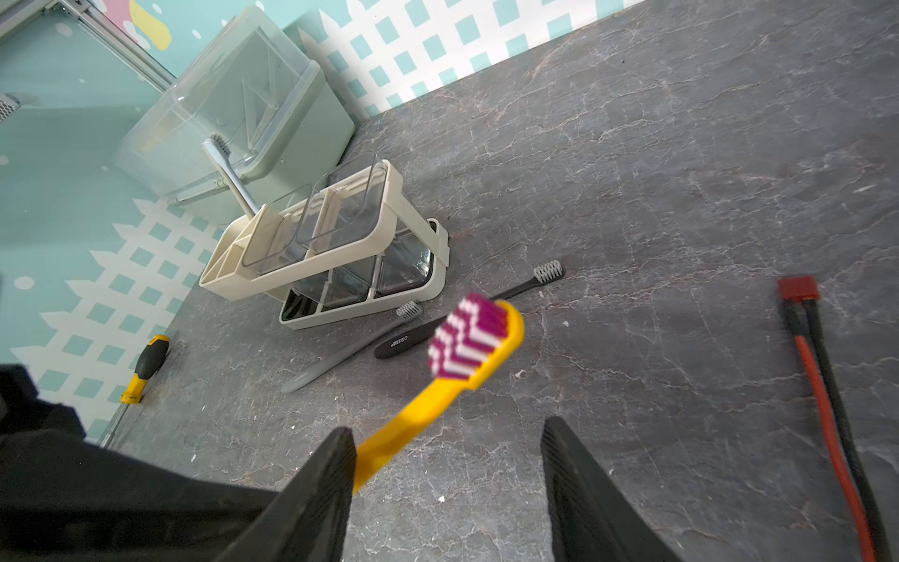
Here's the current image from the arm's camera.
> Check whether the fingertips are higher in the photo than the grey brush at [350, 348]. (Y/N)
N.
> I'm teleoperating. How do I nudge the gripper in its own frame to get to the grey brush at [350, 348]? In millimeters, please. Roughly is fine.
Left: 97 mm, then down: 124 mm, then forward: 196 mm.
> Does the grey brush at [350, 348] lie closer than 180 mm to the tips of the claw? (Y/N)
N.
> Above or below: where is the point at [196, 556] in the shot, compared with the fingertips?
Below.
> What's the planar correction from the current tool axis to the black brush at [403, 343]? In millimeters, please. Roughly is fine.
Left: 37 mm, then down: 96 mm.
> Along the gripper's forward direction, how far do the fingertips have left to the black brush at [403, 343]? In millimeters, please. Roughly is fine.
169 mm.
